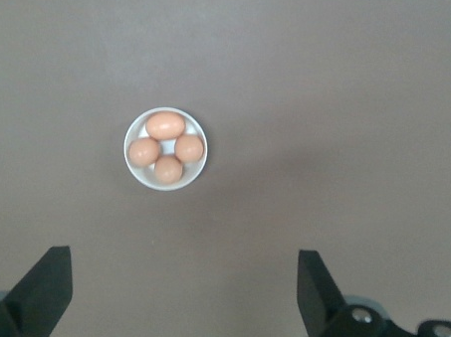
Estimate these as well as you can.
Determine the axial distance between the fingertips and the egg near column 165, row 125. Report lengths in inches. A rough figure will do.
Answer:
Around 15 in
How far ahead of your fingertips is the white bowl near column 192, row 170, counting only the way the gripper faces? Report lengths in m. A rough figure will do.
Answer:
Around 0.40 m
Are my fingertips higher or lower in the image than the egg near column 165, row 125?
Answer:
Lower
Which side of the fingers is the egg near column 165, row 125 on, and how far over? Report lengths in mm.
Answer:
54 mm left
